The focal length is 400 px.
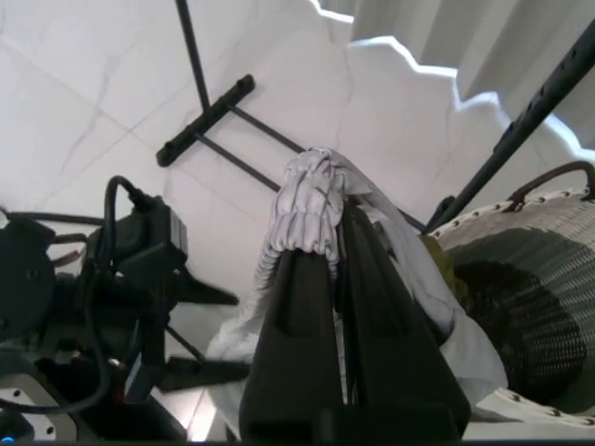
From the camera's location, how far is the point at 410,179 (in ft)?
3.844

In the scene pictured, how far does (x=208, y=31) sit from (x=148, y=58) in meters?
0.234

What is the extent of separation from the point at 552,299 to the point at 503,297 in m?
0.101

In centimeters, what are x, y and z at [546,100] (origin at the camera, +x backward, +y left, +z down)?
(-54.7, -34.0, -16.7)

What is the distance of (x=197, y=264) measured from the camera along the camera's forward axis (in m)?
1.033

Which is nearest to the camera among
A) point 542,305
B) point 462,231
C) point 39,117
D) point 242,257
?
point 462,231

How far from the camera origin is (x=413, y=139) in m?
1.234

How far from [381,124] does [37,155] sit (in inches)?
40.74

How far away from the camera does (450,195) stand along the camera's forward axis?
1.121 m

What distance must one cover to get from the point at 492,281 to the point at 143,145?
1.020 meters

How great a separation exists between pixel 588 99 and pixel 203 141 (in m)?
1.102

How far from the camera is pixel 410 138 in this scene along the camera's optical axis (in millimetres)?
1236

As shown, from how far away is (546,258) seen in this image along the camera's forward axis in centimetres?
82.3

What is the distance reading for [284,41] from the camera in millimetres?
1397

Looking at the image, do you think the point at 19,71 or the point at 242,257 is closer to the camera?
the point at 242,257

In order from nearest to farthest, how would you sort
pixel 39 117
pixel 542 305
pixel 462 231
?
pixel 462 231 → pixel 542 305 → pixel 39 117

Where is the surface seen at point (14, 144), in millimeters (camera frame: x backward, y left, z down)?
(-1181, 846, -235)

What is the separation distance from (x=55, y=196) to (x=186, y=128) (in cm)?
41.3

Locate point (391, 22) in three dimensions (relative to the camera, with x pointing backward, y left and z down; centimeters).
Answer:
(-133.4, -31.2, -66.6)

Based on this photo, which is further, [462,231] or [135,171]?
[135,171]

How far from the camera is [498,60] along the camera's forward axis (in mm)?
1163

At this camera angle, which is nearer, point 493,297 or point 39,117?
point 493,297

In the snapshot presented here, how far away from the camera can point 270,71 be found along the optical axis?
1.336 meters
